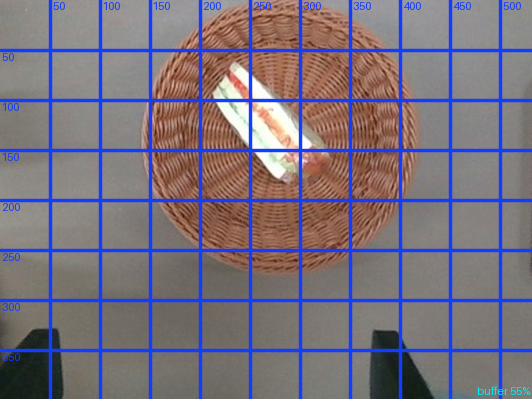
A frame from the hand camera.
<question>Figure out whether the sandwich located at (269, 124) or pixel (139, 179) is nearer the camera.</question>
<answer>the sandwich located at (269, 124)</answer>
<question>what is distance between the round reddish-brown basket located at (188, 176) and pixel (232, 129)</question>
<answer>7 centimetres</answer>
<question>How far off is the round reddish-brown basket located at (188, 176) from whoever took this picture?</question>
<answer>60 centimetres</answer>
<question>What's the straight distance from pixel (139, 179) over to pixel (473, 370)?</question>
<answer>47 centimetres</answer>
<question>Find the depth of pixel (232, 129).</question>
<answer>59 centimetres</answer>
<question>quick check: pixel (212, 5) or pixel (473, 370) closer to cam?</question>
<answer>pixel (212, 5)</answer>
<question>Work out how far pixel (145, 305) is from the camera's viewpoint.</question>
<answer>66 centimetres</answer>
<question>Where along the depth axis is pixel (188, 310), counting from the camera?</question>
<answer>66 centimetres</answer>
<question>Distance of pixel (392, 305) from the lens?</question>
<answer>65 centimetres</answer>
